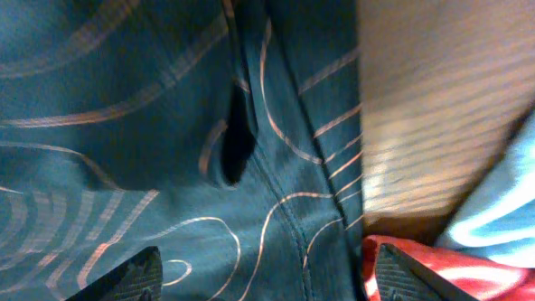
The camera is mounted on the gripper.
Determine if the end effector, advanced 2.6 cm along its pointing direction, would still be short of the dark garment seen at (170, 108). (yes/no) no
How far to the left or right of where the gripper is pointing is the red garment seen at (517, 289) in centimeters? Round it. Around 10 cm to the right.
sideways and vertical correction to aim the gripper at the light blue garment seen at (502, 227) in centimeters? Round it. You'd go 8 cm to the right and 1 cm up.
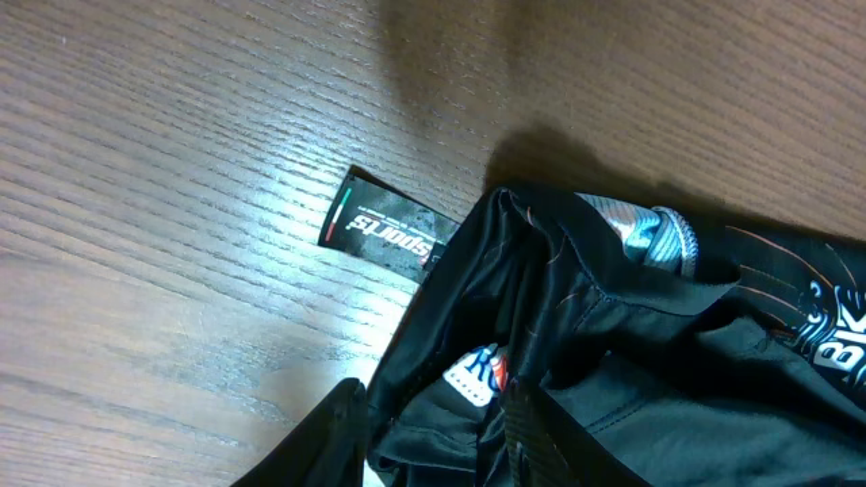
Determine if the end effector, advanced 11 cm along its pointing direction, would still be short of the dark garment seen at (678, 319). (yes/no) no
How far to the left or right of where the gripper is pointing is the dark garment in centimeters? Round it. Around 9 cm to the right.
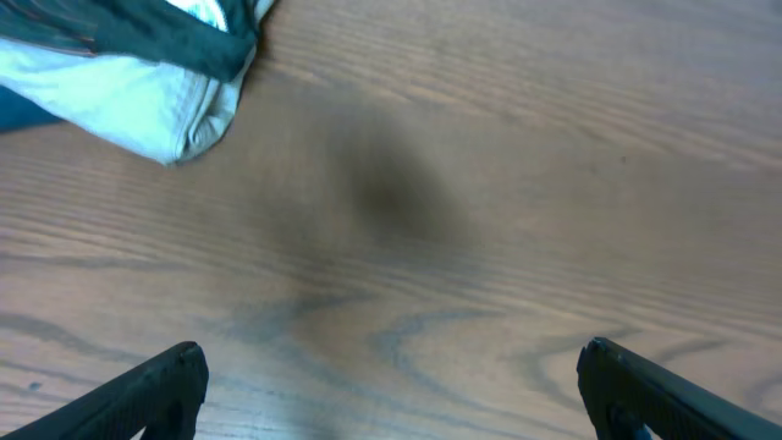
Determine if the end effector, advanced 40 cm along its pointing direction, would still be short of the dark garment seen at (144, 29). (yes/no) no
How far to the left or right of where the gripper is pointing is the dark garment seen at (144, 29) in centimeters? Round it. Around 17 cm to the left.
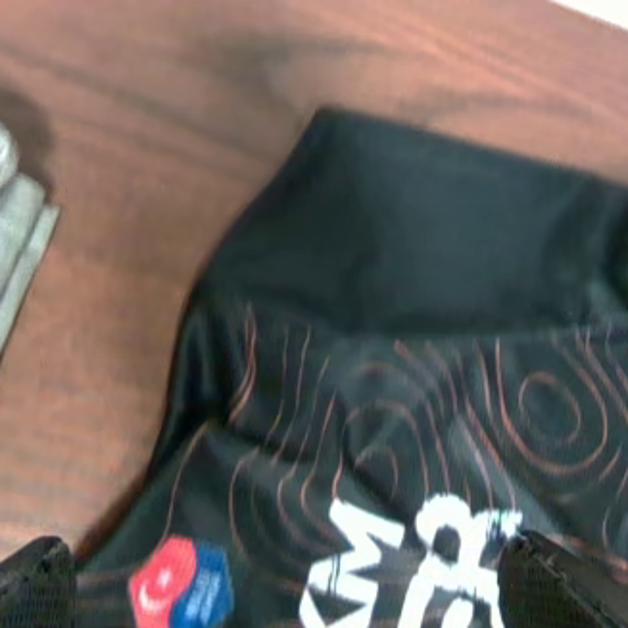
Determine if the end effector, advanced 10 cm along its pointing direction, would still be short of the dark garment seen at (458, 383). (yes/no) yes
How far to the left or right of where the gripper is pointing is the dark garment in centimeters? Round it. Around 8 cm to the right.
